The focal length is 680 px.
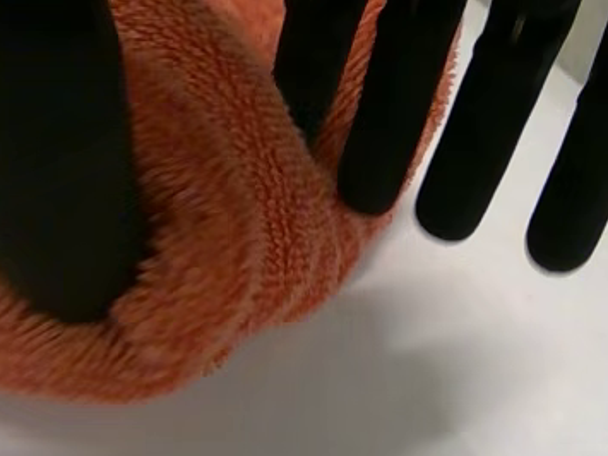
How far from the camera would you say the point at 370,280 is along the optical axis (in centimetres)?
20.1

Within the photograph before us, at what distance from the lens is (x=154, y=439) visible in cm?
13.9

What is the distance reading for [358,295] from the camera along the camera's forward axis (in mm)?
195

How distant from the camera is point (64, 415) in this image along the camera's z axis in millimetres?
136
